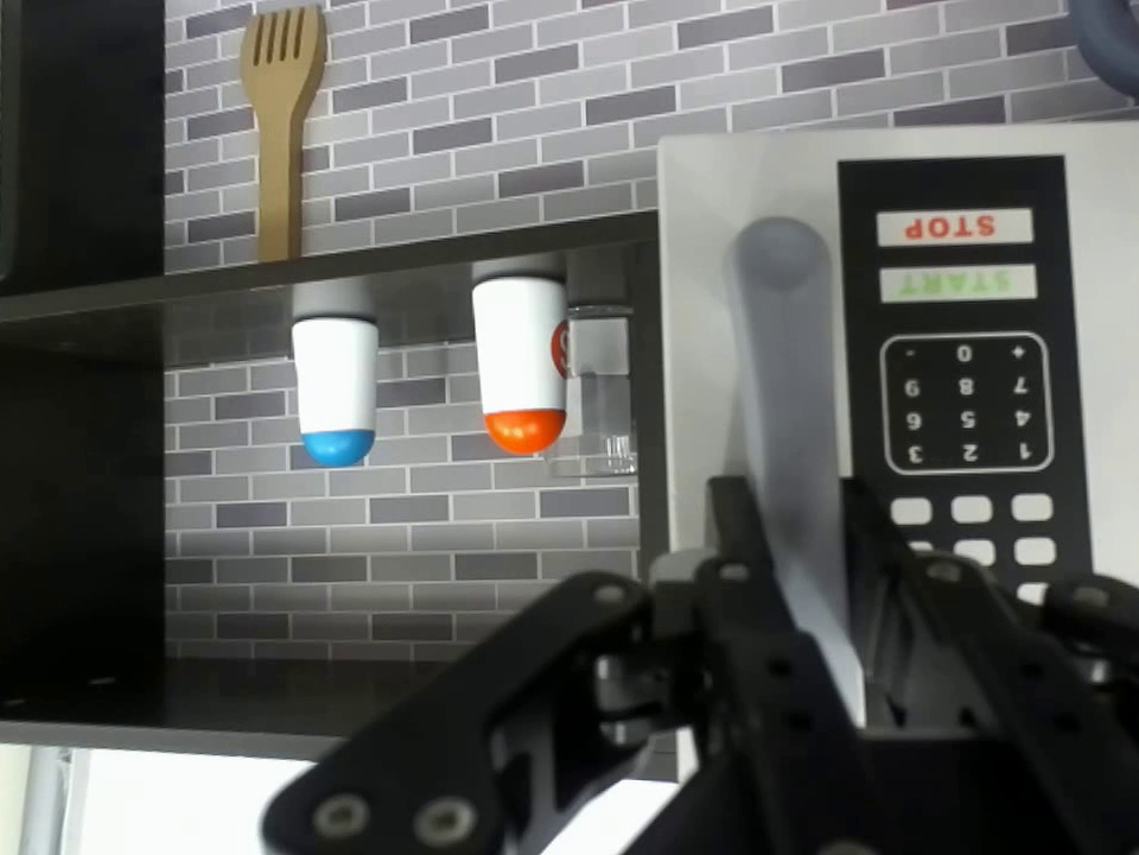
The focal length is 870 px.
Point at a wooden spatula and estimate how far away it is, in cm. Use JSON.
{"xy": [275, 108], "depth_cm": 43.3}
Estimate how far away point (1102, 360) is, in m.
0.178
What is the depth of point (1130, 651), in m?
0.113
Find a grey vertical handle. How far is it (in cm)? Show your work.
Location: (776, 257)
Edge pixels: (748, 475), (837, 469)
Apparent size = √((837 - 748)² + (475 - 469)²) = 89 px
Real size ≈ 1.6 cm
Distance = focal length × real size / apparent size = 870 × 1.6 / 89 = 15.6 cm
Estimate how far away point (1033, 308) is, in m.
0.179
